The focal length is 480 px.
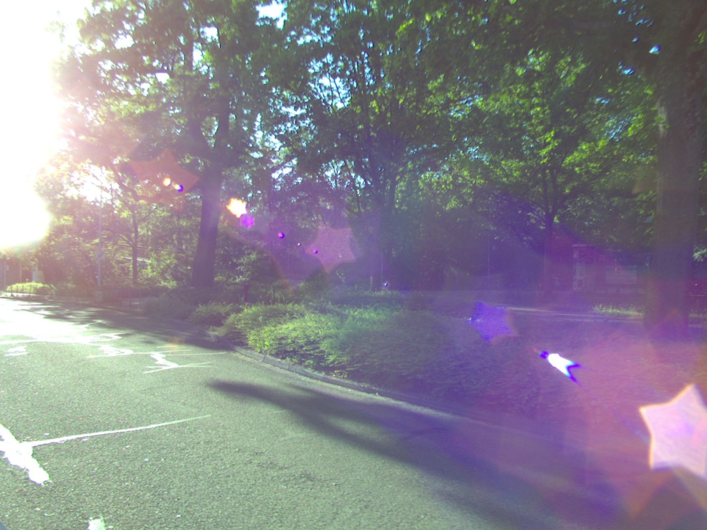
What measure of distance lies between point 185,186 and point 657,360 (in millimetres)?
24798

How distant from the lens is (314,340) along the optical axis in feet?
27.5

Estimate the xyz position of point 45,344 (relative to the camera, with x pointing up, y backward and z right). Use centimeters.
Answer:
(-204, -1270, -817)

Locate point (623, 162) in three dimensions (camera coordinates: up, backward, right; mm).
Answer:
(3268, -15743, 8792)

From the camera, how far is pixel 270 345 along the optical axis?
9.33 m

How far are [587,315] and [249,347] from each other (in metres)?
10.7

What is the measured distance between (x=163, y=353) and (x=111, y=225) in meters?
28.0

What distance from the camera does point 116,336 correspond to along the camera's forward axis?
14563mm

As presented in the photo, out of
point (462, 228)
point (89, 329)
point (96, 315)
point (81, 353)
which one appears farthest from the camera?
point (462, 228)

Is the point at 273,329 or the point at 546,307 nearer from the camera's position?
the point at 273,329

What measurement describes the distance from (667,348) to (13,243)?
57.5 meters

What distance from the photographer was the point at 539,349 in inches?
242

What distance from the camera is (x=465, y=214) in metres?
29.0

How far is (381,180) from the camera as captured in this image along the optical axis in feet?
57.7

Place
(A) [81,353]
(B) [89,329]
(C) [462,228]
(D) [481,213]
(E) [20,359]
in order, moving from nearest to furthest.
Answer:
1. (E) [20,359]
2. (A) [81,353]
3. (B) [89,329]
4. (D) [481,213]
5. (C) [462,228]

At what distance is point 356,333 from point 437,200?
88.0 feet

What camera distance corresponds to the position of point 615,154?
15818 mm

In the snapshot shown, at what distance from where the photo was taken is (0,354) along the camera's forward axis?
10.9m

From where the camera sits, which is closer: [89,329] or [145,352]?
[145,352]

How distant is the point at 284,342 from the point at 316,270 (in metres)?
35.1

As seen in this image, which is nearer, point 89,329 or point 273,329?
point 273,329

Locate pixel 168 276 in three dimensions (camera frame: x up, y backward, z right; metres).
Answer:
(-0.78, -33.93, -13.13)

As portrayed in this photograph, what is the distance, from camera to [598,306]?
1650 centimetres
